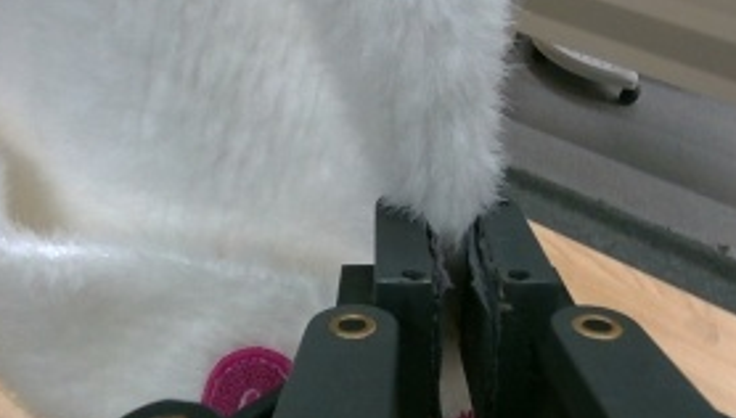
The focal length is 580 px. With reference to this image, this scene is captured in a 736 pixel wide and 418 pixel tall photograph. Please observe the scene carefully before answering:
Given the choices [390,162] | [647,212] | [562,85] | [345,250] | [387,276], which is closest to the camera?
[387,276]

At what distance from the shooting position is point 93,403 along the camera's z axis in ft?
0.608

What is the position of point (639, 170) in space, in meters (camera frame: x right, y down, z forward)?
(0.746, -0.105, 1.543)

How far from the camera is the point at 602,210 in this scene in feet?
4.648

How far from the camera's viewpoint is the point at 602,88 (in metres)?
1.854

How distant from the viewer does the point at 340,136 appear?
12.1 cm

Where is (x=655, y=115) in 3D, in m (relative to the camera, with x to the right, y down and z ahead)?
(0.904, -0.296, 1.759)

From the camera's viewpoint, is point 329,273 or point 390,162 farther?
point 329,273

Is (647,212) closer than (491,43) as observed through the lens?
No

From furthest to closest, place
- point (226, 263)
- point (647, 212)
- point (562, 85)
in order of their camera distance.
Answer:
point (562, 85) → point (647, 212) → point (226, 263)

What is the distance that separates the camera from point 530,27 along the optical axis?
4.547 ft

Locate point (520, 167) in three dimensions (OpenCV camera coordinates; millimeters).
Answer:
(409, -110, 1522)

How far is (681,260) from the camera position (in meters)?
1.305

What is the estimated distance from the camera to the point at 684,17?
1.175m

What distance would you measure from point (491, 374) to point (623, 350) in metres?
0.021

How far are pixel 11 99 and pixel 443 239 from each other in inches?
5.83

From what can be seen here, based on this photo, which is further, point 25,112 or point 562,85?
point 562,85

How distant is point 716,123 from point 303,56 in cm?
198.2

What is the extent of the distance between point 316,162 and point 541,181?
1436 mm

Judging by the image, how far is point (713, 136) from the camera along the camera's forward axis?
168.7 cm

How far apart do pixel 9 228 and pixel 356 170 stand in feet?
0.386

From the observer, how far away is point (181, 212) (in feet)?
0.559
